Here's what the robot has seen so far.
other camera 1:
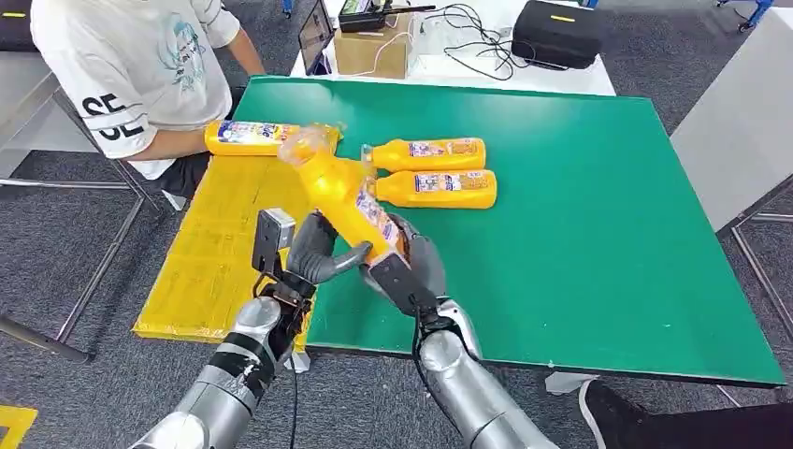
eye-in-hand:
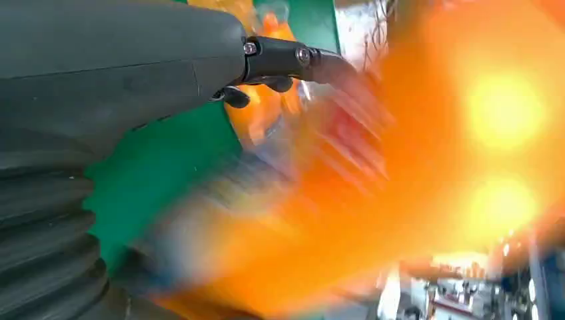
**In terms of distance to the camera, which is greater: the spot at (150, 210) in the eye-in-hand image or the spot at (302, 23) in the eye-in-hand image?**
the spot at (302, 23) in the eye-in-hand image

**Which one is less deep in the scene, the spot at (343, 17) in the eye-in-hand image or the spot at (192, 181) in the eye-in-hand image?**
the spot at (192, 181) in the eye-in-hand image

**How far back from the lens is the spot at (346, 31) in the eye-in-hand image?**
approximately 0.822m

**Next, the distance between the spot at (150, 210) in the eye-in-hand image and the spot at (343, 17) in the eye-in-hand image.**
approximately 0.720m

